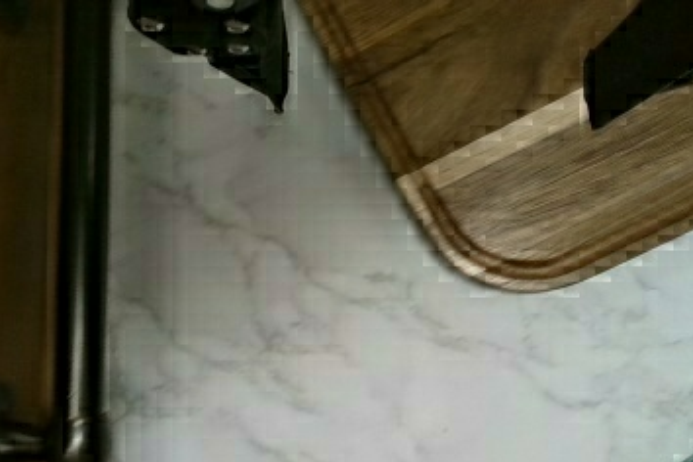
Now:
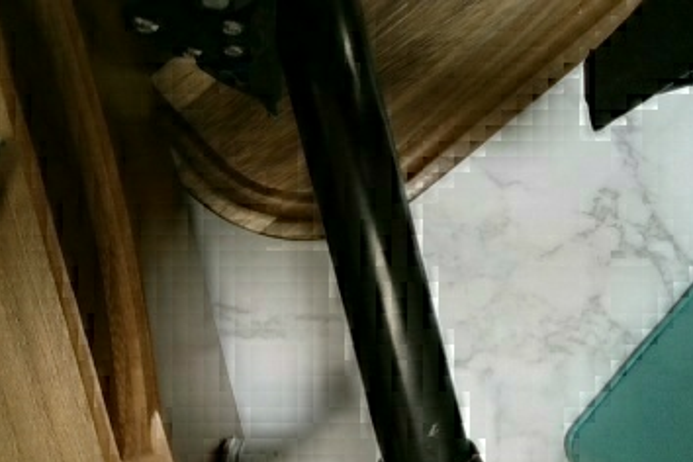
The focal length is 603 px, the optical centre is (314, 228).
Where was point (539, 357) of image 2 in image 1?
[649, 416]
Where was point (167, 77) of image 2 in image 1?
[438, 167]
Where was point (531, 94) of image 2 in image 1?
[680, 230]
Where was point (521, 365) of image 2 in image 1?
[635, 419]
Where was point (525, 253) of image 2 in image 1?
[654, 339]
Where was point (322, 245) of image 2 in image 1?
[508, 297]
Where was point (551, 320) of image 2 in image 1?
[663, 392]
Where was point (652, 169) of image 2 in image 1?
out of view
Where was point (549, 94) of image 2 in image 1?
[692, 233]
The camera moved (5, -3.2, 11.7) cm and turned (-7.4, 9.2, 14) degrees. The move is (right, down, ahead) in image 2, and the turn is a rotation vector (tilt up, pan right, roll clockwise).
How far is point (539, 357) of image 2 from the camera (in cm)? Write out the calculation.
Same point in image 1: (649, 416)
Lens distortion: small
Corrected for the turn = (649, 416) rotated by (7.4, -9.2, -14) degrees = (549, 257)
Disparity in y = 257 - 357 = -100 px
Pixels from centre = 257 - 228 = 29 px
Depth = (focal length * move down - pixels from centre * move ahead) / disparity = (603 * (-3.2) - 29 * 11.7) / (-100) = (-1929.6 - 339.3) / (-100) = -2268.9 / (-100) = 22.7 cm
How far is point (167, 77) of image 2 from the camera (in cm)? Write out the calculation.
Same point in image 1: (438, 167)
Lens distortion: small
Corrected for the turn = (438, 167) rotated by (7.4, -9.2, -14) degrees = (314, 72)
Disparity in x = 314 - 167 = 147 px
Pixels from centre = 314 - 314 = 0 px
Depth = (focal length * move right - pixels from centre * move ahead) / disparity = (603 * 5 - 0 * 11.7) / 147 = (3015 - 0) / 147 = 3015 / 147 = 20.5 cm
